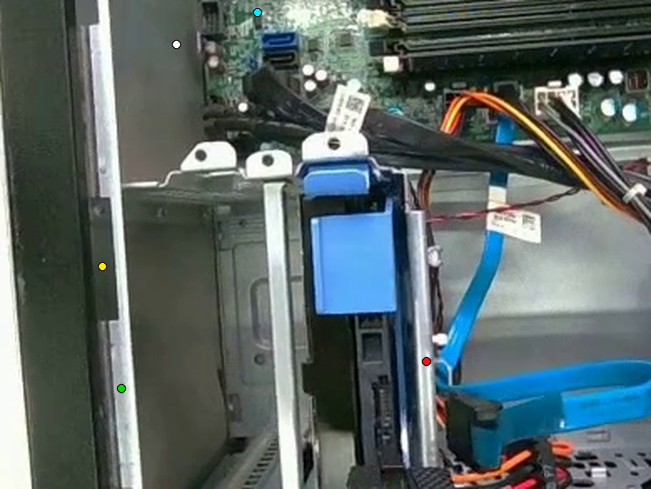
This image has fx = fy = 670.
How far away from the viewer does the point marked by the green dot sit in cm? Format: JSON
{"estimate_cm": 17.5}

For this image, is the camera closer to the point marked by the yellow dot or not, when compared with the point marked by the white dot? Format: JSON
{"estimate": true}

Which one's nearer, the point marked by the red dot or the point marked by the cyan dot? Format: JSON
{"estimate": "point marked by the red dot"}

